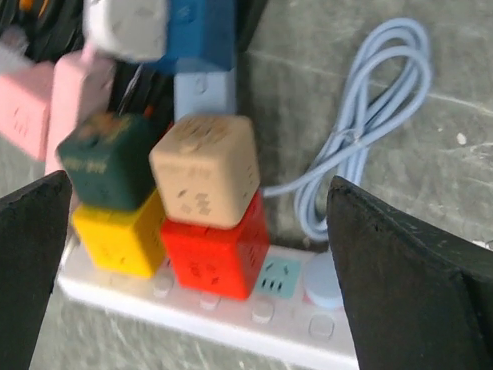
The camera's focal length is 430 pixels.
In this photo, the way the blue cube socket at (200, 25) must go, left or right, to reach the white power strip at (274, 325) is right.
The way the white power strip must go, vertically in the frame, to land at the blue cube socket is up.
Vertical direction in the photo, the blue cube socket to the plug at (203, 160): down.
